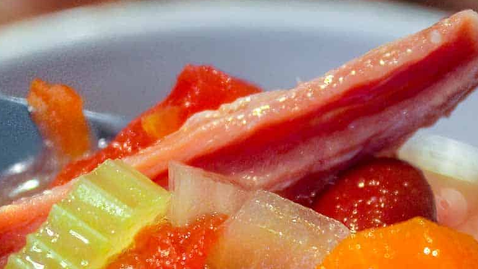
the round red bean range from camera: 0.114 metres
